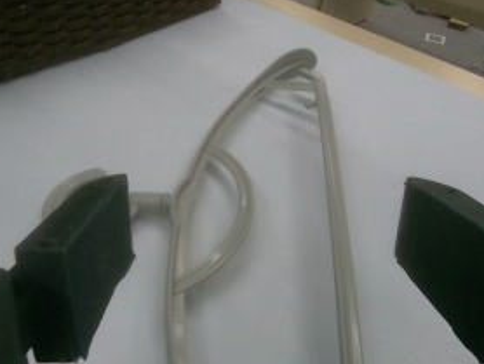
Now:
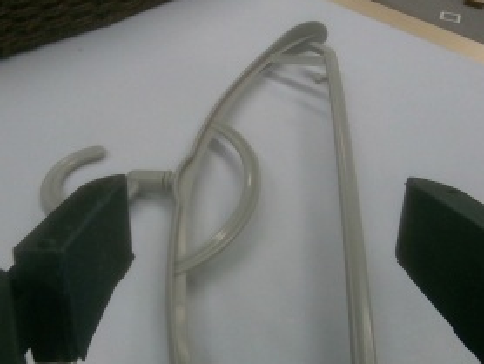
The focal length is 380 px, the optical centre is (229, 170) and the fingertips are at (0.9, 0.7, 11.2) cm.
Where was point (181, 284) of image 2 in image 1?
[180, 302]
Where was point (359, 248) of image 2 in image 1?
[348, 265]
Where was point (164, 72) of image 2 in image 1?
[161, 96]
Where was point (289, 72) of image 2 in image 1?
[281, 97]
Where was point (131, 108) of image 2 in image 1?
[129, 132]
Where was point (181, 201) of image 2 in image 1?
[179, 222]
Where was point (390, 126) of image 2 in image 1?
[377, 148]
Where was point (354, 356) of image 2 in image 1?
out of view
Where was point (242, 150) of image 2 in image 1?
[237, 173]
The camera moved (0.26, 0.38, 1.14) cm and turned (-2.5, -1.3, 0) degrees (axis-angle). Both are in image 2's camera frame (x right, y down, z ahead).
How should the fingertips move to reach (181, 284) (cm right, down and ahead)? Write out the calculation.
Same point in image 1: (180, 302)
Lens distortion: small
With the camera's turn undone = (180, 302) rotated by (2.5, 1.3, 0) degrees = (189, 283)
Disparity in x = 189 − 181 = 8 px, too small to triangulate
Estimated depth ≈ 19.2 cm
Right of the camera = (x − centre x) × depth / focal length = (181 − 229) × 19.2 / 380 = -2.4 cm
Down from the camera = (y − centre y) × depth / focal length = (284 − 170) × 19.2 / 380 = 5.8 cm
From the fingertips = (right, down, depth) − fingertips = (-2.4, 5.8, 19.2) − (0.9, 0.7, 11.2) = (-3.3, 5.1, 8.0) cm
Between the fingers? no
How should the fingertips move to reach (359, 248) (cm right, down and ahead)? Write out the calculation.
Same point in image 1: (348, 265)
Lens distortion: small
With the camera's turn undone = (348, 265) rotated by (2.5, 1.3, 0) degrees = (356, 248)
Disparity in x = 356 − 359 = -3 px, too small to triangulate
Estimated depth ≈ 21.0 cm
Right of the camera = (x − centre x) × depth / focal length = (359 − 229) × 21.0 / 380 = 7.2 cm
Down from the camera = (y − centre y) × depth / focal length = (248 − 170) × 21.0 / 380 = 4.3 cm
From the fingertips = (right, down, depth) − fingertips = (7.2, 4.3, 21.0) − (0.9, 0.7, 11.2) = (6.3, 3.6, 9.8) cm
Between the fingers? no
